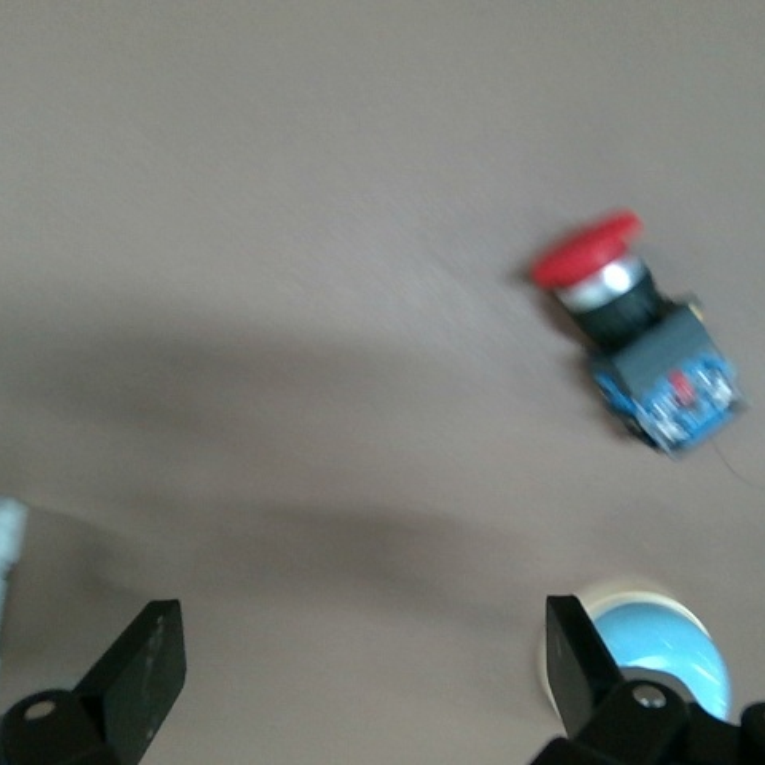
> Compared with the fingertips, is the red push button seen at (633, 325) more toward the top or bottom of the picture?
Top.
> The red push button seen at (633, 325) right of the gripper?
Yep
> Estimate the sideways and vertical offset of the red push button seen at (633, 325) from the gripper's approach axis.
0.087 meters right / 0.074 meters up.
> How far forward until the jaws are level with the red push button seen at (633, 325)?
0.048 meters forward.
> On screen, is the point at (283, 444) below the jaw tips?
Nope.
